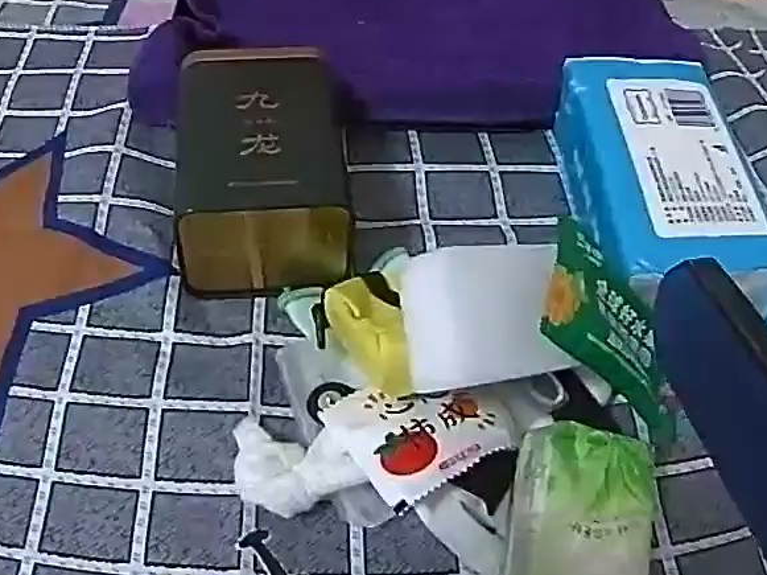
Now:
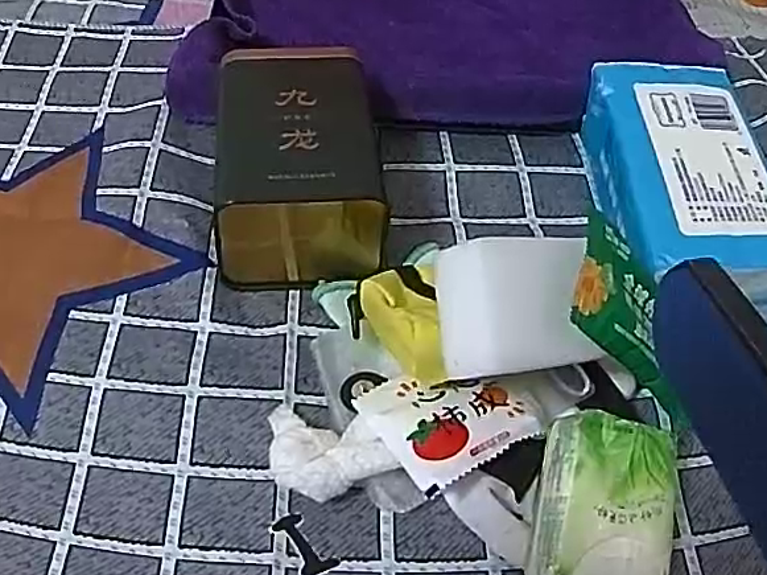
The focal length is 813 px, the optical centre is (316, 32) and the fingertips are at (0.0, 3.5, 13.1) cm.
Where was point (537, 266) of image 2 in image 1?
[505, 276]
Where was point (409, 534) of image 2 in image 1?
[380, 549]
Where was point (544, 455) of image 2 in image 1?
[516, 468]
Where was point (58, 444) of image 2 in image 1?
[22, 460]
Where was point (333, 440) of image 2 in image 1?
[299, 455]
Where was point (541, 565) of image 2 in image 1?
out of view
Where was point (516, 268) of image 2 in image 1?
[483, 280]
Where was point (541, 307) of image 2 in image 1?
[509, 318]
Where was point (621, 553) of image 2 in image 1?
[596, 568]
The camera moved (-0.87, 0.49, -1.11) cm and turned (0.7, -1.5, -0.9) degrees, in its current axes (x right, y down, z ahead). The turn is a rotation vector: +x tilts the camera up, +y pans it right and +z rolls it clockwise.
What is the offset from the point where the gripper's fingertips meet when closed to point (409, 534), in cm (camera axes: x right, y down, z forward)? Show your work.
Same point in image 1: (380, 549)
Lens distortion: too large to triangulate
Depth: about 28.0 cm
Right of the camera: about 3.8 cm
Down from the camera: about 20.2 cm
Offset = (right, down, depth) - fingertips = (3.8, 20.2, 28.0) - (0.0, 3.5, 13.1) = (3.8, 16.7, 14.9) cm
Is that point where the fingertips would close? no
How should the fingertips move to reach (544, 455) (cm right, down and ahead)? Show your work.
Same point in image 1: (516, 468)
Lens distortion: significant, but it mostly cancels in the depth
With the camera's turn undone = (516, 468) rotated by (-0.7, 1.5, 0.9) degrees = (533, 487)
Shift in y = 487 - 455 = 32 px
Pixels from centre = 487 - 32 = 455 px
Depth = (focal length * move down - pixels from centre * move ahead) / shift = (813 * 0.49 - 455 * (-1.11)) / 32 = (398.37 - (-505.05)) / 32 = 903.42 / 32 = 28.2 cm
Right of the camera: about 9.1 cm
Down from the camera: about 16.8 cm
Offset = (right, down, depth) - fingertips = (9.1, 16.8, 28.2) - (0.0, 3.5, 13.1) = (9.1, 13.3, 15.1) cm
Is that point where the fingertips would close? no
